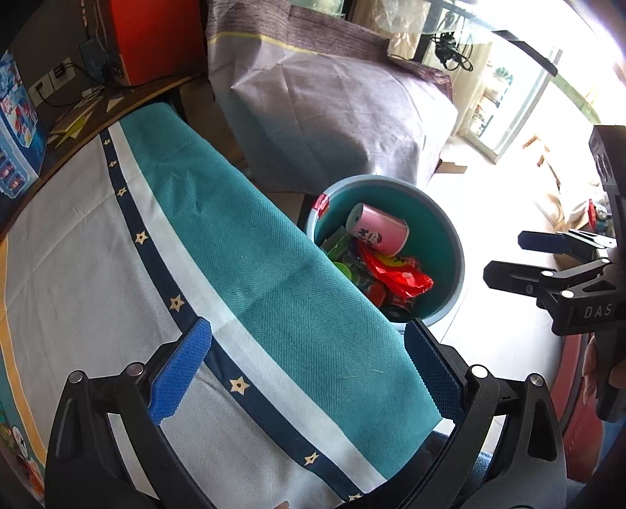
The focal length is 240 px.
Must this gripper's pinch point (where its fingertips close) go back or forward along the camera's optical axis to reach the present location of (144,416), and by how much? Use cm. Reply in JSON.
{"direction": "back", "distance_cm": 8.7}

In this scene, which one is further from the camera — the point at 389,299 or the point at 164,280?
the point at 389,299

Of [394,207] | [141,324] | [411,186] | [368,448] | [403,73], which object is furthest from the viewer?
[403,73]

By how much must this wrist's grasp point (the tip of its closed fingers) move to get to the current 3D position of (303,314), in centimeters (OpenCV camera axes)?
(-0.2, 1.5, 6.6)

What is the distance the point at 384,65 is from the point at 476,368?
673mm

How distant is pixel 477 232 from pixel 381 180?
86.0cm

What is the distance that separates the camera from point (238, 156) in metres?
0.658

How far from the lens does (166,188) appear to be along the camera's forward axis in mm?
243

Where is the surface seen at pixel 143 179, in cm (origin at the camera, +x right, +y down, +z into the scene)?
(-20.9, -9.7, 24.7)

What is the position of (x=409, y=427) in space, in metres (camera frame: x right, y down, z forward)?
(0.095, 0.158, 0.163)

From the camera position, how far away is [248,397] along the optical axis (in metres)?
0.162

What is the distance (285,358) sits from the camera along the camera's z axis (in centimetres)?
18.0

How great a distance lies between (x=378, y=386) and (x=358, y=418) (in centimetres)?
3.3

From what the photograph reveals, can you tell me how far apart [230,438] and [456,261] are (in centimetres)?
34.5

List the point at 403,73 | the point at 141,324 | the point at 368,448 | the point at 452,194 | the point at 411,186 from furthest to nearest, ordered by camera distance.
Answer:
1. the point at 452,194
2. the point at 403,73
3. the point at 411,186
4. the point at 141,324
5. the point at 368,448

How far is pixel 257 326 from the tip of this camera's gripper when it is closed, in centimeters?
7.5

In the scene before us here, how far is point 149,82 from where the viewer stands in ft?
1.130

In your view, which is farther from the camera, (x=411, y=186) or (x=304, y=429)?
(x=411, y=186)

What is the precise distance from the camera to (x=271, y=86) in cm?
38.3

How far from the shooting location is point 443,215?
0.322 metres

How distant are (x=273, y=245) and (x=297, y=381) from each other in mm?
122

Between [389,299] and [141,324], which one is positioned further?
[389,299]

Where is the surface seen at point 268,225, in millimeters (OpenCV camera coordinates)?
(-36, -28, 230)

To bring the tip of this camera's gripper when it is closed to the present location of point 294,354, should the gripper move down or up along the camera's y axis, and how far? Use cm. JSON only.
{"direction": "down", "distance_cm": 4.6}

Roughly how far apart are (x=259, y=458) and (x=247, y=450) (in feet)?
0.039

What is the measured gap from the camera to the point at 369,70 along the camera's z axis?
1.338 feet

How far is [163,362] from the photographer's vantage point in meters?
0.070
